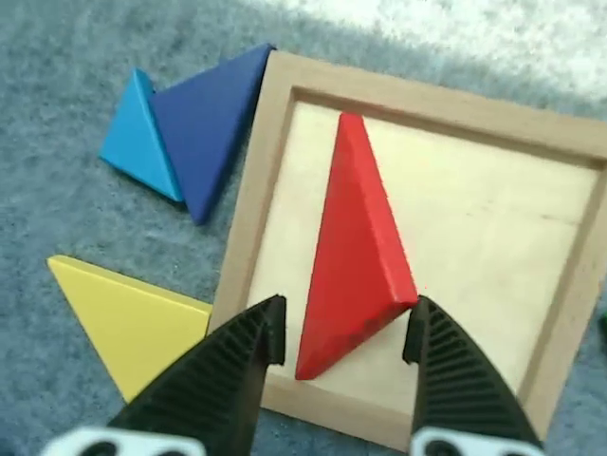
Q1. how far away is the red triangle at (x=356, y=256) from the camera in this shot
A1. Roughly 5.4 in

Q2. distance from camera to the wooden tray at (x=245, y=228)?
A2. Roughly 6.1 in

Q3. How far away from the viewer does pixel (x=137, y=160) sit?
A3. Roughly 6.1 in

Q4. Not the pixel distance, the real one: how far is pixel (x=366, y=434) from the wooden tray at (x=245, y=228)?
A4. Roughly 3.4 in

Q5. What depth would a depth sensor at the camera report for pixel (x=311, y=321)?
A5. Roughly 6.1 in

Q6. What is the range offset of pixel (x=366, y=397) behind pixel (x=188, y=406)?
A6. Roughly 3.0 in

